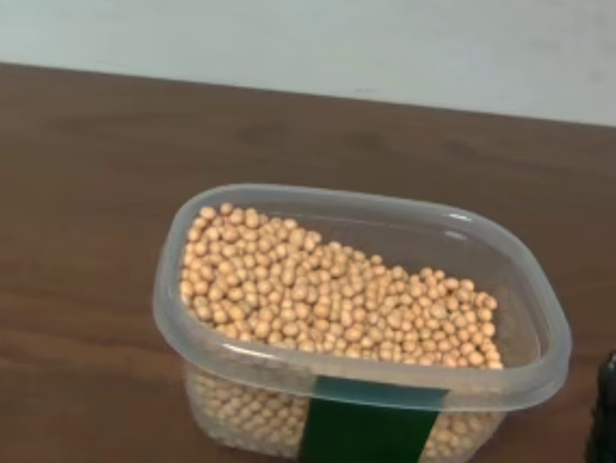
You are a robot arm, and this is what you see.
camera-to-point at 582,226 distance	0.488 meters
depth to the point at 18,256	0.375 meters
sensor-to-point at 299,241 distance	0.318 meters
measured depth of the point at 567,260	0.450 meters
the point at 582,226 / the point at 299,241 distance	0.251 meters
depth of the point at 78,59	0.588 meters
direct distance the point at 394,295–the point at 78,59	0.402 meters
